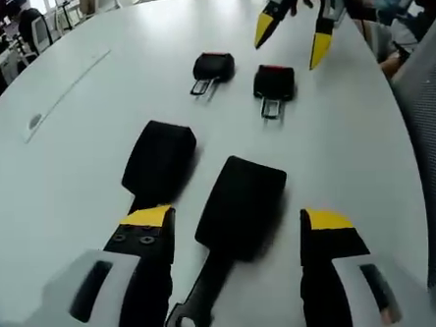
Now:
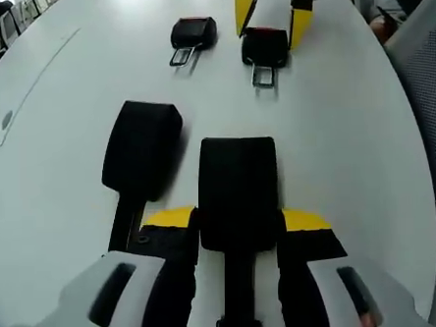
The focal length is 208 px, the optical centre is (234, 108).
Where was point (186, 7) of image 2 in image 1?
[212, 37]
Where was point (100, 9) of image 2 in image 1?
[131, 34]
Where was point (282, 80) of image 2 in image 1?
[288, 112]
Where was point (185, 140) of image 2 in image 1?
[196, 159]
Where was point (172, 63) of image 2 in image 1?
[192, 92]
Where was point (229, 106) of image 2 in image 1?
[238, 133]
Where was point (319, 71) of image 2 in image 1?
[324, 106]
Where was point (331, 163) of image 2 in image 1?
[324, 189]
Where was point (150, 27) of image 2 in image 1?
[176, 57]
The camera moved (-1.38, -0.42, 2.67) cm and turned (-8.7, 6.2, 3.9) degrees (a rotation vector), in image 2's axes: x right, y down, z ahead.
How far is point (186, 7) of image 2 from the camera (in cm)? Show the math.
Same point in image 1: (212, 37)
Lens distortion: too large to triangulate
Estimated depth ≈ 32.0 cm
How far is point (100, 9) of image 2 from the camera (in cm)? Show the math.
Same point in image 1: (131, 34)
Lens distortion: too large to triangulate
Estimated depth ≈ 37.3 cm
